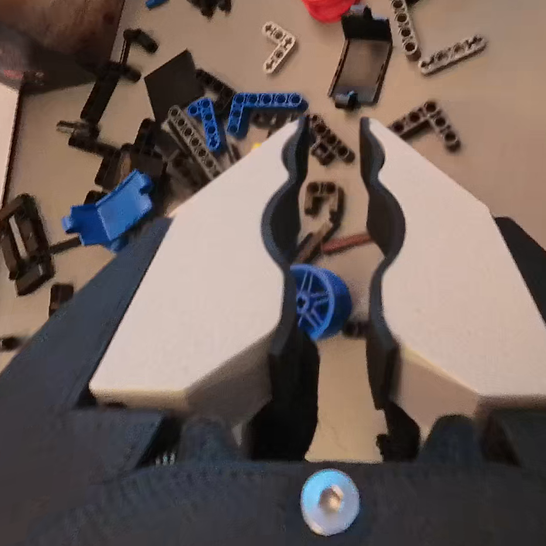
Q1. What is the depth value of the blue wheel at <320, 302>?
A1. 0.194 m

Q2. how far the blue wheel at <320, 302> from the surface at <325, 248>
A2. 0.026 m

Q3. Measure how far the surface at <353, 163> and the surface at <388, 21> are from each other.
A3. 0.067 m

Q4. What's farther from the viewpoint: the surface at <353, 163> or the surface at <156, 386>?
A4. the surface at <353, 163>

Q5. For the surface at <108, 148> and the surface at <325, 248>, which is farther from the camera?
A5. the surface at <108, 148>

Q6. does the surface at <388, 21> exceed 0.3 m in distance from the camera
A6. no

